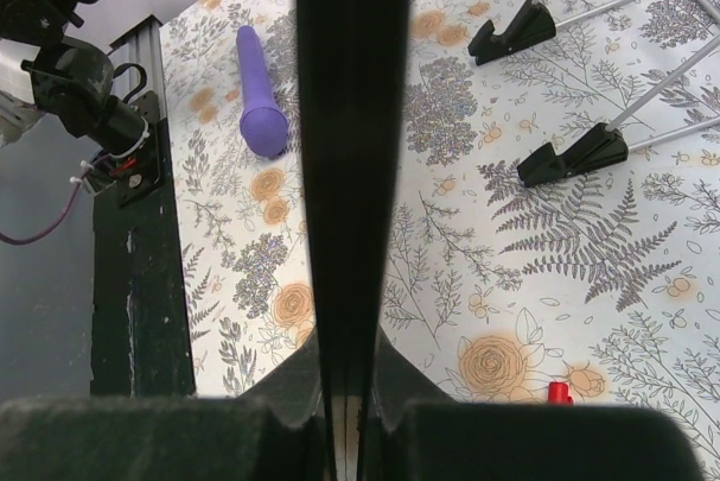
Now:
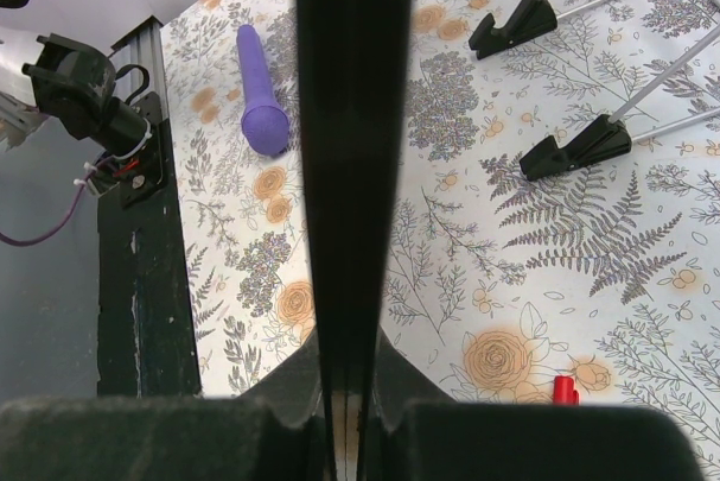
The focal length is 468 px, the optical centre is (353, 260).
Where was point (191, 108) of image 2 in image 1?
[189, 108]
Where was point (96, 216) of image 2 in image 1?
[92, 215]
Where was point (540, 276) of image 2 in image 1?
[536, 282]
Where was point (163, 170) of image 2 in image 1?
[160, 169]
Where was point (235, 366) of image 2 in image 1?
[230, 367]
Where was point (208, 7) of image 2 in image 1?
[207, 8]
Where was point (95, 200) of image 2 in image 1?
[91, 198]
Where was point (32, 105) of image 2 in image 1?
[30, 102]
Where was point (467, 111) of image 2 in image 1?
[466, 116]
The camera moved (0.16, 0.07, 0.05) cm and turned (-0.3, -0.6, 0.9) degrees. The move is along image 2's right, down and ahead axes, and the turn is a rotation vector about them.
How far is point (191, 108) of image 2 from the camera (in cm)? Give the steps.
In image 1: (189, 108)
Lens distortion: small
Corrected for the turn = (189, 108) rotated by (0.3, 0.6, -0.9) degrees = (192, 108)
Disparity in x = 192 − 191 = 1 px, too small to triangulate
Estimated depth ≈ 61.0 cm
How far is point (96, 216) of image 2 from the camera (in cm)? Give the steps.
In image 1: (92, 215)
Lens distortion: small
Corrected for the turn = (92, 215) rotated by (0.3, 0.6, -0.9) degrees = (98, 217)
Disparity in x = 98 − 96 = 2 px, too small to triangulate
Estimated depth ≈ 59.9 cm
